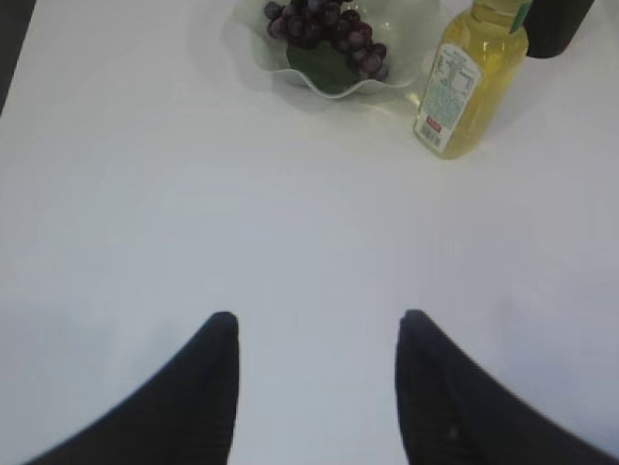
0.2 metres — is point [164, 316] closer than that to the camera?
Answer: No.
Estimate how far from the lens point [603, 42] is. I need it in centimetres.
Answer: Around 59.5 centimetres.
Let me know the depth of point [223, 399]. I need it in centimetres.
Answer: It's 10.3 centimetres away.
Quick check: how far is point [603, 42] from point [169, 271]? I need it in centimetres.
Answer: It comes to 54.0 centimetres.
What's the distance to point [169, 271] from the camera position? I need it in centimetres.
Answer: Somewhere near 45.2 centimetres.
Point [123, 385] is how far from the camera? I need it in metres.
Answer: 0.407 metres, roughly.
